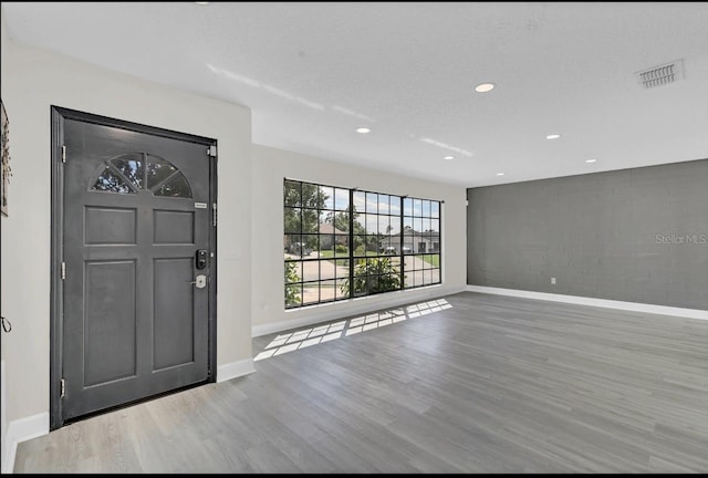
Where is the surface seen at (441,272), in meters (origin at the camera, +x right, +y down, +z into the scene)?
(2.04, 0.78, 7.86)

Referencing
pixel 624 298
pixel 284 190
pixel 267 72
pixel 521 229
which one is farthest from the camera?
pixel 521 229

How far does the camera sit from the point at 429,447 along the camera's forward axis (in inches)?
82.0

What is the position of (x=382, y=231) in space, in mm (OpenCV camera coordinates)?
(544, -139, 6543)

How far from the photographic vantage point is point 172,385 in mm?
2814

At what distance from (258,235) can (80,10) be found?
3.11m

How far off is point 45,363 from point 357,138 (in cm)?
356

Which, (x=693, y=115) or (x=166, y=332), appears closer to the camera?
(x=166, y=332)

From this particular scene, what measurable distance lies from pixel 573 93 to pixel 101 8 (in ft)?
10.9

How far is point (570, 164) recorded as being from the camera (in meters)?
5.71

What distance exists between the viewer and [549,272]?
23.3 ft

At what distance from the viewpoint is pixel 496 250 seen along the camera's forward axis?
794cm

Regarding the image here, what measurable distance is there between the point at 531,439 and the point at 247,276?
258 cm

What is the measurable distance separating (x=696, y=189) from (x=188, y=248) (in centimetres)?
762

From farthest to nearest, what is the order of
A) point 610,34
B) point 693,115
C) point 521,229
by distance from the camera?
point 521,229 → point 693,115 → point 610,34

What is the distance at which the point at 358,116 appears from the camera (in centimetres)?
348

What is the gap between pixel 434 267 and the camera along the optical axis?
7750 mm

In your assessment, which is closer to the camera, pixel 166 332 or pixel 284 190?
pixel 166 332

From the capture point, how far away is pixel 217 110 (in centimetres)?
309

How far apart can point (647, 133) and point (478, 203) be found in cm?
429

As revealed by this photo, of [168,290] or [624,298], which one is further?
[624,298]

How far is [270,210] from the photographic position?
4.72 meters

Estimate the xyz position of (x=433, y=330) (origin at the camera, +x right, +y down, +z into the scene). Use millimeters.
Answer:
(1114, 1286, 4777)
